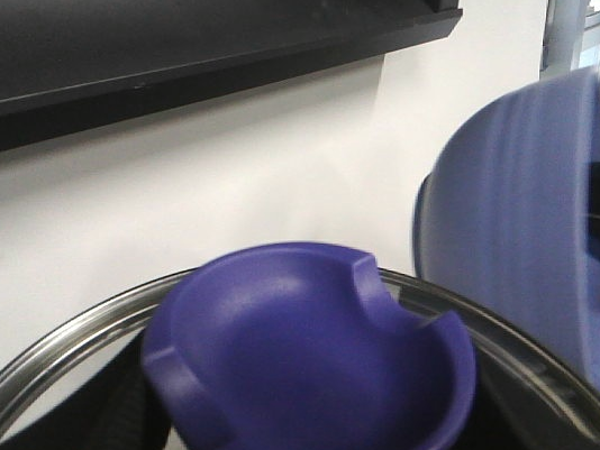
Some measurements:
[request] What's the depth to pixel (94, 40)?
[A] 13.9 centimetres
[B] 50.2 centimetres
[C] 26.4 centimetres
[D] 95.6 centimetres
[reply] [C] 26.4 centimetres
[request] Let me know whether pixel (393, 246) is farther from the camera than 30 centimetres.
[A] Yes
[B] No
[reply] [A] Yes
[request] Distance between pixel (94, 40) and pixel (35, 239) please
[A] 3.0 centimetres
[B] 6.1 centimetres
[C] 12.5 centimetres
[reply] [C] 12.5 centimetres
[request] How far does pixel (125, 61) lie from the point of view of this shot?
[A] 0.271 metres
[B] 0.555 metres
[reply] [A] 0.271 metres
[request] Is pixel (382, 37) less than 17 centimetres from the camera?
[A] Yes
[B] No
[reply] [B] No
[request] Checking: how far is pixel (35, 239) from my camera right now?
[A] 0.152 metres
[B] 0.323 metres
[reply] [B] 0.323 metres
